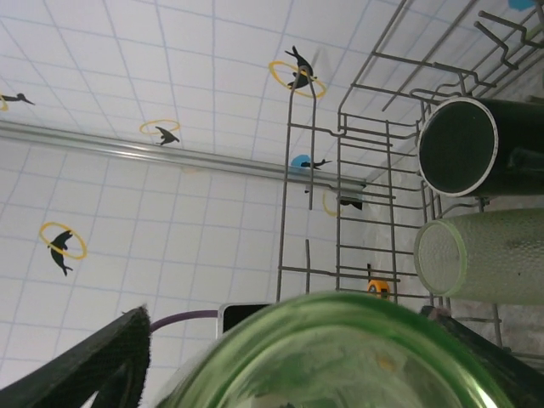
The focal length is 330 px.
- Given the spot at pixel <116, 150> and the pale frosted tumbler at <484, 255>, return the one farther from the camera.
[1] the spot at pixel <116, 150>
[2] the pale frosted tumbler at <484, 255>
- [1] the spot at pixel <116, 150>
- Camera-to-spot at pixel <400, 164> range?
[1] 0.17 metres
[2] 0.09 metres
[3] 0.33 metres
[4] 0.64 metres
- [4] 0.64 metres
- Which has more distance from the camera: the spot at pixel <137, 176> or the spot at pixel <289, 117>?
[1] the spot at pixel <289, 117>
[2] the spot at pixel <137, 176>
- [2] the spot at pixel <137, 176>
